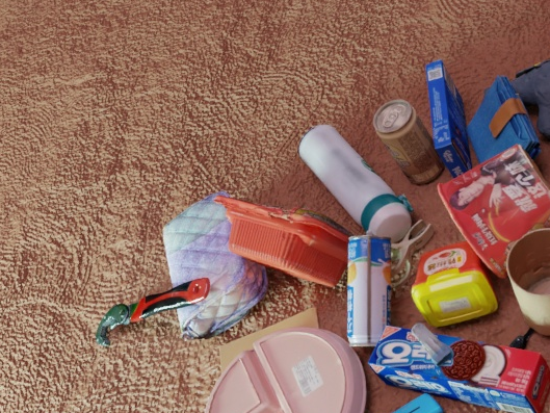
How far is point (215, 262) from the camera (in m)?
1.290
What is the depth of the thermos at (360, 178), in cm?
130.4
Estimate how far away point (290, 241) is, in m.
1.200
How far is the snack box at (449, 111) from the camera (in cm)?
128.1
